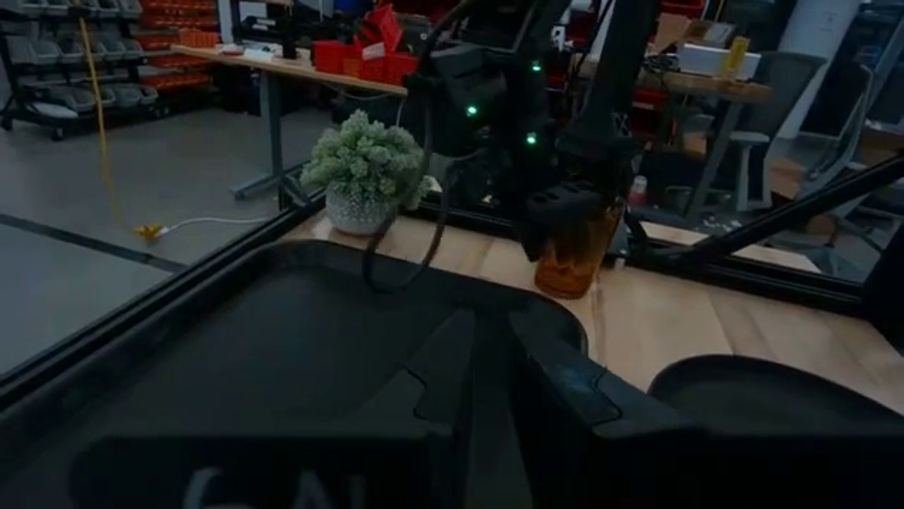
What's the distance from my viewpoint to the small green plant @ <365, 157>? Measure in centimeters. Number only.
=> 53.6
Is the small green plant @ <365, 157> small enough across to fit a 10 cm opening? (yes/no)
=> no
